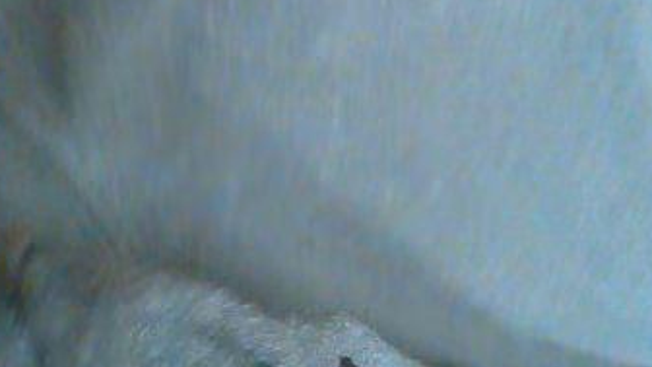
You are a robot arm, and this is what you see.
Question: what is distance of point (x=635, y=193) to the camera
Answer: 214 millimetres.

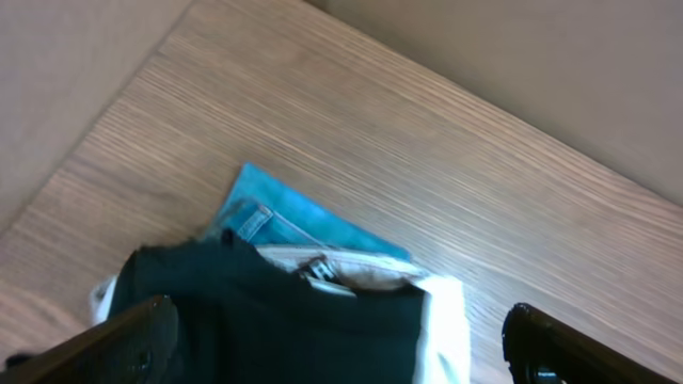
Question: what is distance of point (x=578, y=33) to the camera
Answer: 284 millimetres.

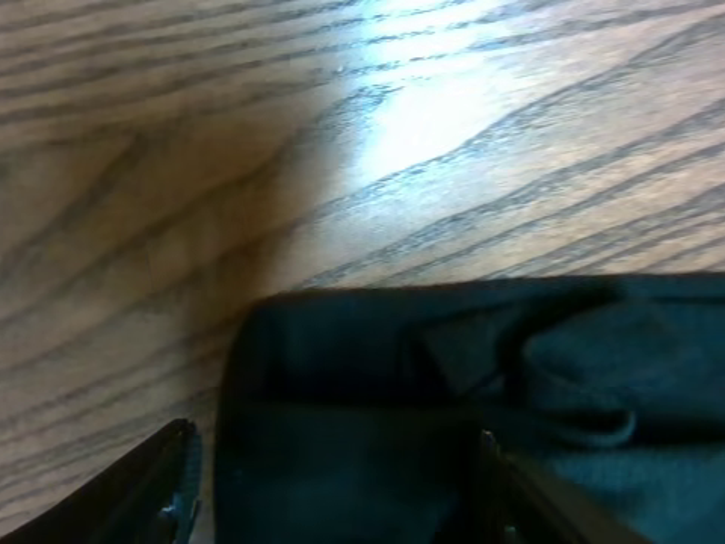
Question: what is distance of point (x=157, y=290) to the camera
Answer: 116 millimetres.

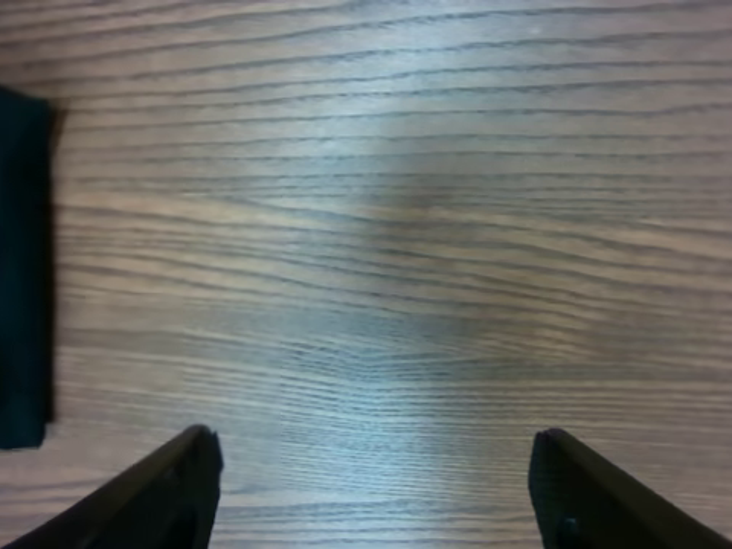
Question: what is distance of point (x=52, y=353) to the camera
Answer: 268 millimetres.

